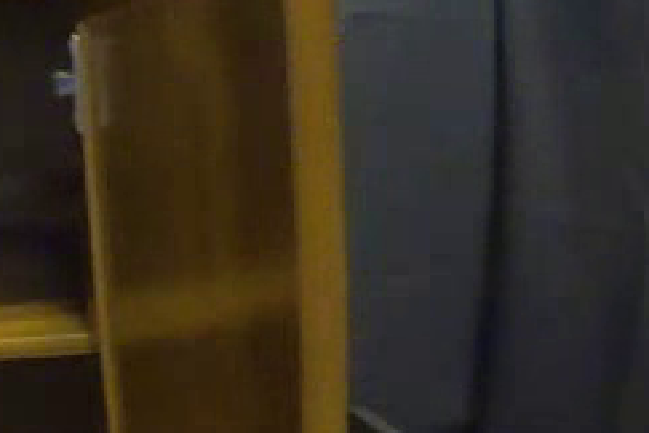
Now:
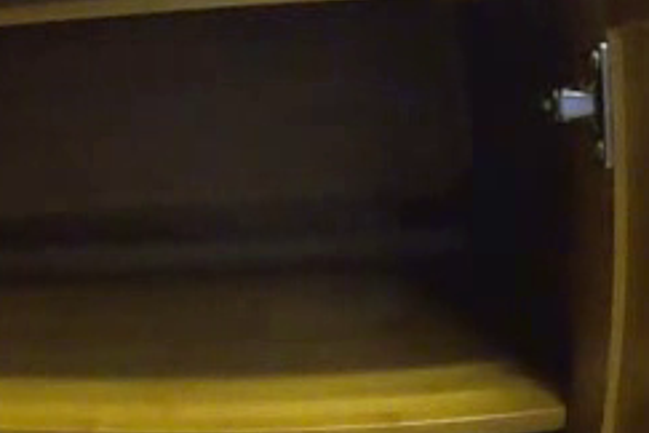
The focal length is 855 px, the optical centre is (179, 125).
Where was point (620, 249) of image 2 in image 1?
[97, 198]
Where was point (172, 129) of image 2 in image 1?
out of view
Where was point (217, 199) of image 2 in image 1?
out of view
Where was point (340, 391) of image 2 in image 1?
out of view
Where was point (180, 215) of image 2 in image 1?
out of view
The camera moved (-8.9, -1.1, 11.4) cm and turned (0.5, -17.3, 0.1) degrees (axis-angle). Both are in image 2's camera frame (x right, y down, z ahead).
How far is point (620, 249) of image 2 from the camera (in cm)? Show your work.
Same point in image 1: (97, 198)
Lens distortion: too large to triangulate
Estimated depth ≈ 31.0 cm
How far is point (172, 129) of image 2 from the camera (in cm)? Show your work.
Same point in image 1: out of view, so can't triangulate
Estimated depth ≈ 76.4 cm
